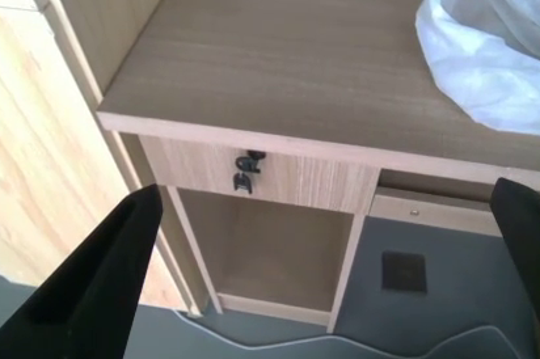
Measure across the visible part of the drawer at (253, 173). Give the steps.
Physical span ≈ 28.7 cm
Edges: (147, 157), (372, 191)
Apparent span = √((372 - 147)² + (191 - 157)²) = 228 px
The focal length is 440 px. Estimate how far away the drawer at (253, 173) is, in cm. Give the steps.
Depth = focal length × physical span / apparent span = 440 × 28.7 / 228 = 55.4 cm
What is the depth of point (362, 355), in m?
1.044
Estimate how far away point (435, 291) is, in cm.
113.8
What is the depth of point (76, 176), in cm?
60.1
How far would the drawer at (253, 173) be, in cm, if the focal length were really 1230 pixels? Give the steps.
Depth = focal length × physical span / apparent span = 1230 × 28.7 / 228 = 154.8 cm
